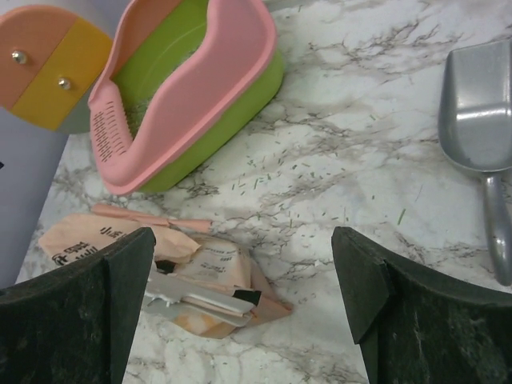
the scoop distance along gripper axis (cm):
17
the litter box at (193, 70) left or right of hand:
left
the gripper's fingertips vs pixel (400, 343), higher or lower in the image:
higher
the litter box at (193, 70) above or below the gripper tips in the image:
above
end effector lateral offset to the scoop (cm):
right 22
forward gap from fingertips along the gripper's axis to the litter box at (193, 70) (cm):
27
